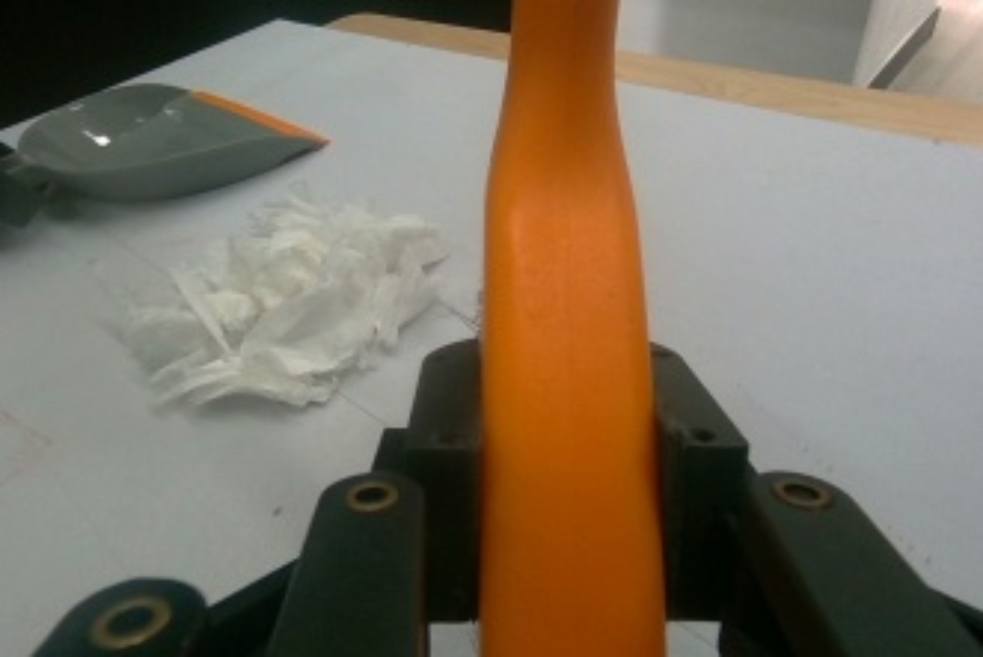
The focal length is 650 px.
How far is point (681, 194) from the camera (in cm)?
32.8
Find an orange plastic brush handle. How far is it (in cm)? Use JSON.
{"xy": [571, 497], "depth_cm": 7.7}
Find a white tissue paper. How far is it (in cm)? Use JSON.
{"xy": [283, 319], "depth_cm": 25.6}
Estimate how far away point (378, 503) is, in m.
0.071
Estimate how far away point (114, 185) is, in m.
0.384
